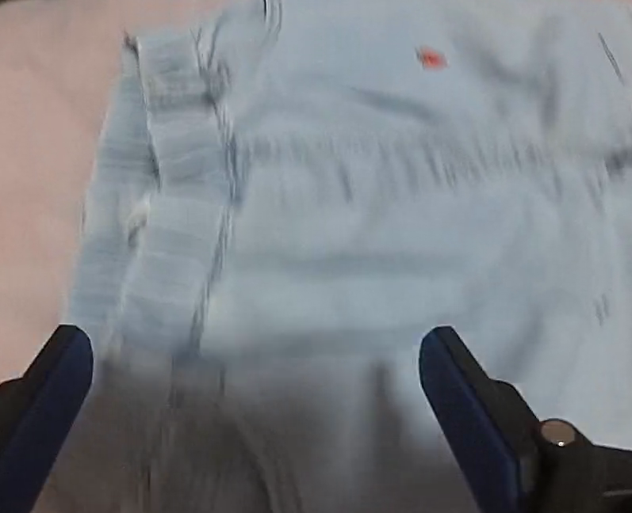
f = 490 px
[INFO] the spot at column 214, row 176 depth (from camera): 189 millimetres.
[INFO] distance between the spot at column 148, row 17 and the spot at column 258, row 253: 191 millimetres.
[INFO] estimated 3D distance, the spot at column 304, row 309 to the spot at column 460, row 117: 114 millimetres.
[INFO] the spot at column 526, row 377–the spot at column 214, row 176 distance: 142 millimetres.
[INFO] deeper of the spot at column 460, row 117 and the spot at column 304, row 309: The spot at column 460, row 117.
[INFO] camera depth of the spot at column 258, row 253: 176 millimetres.
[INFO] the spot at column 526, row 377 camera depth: 162 millimetres.
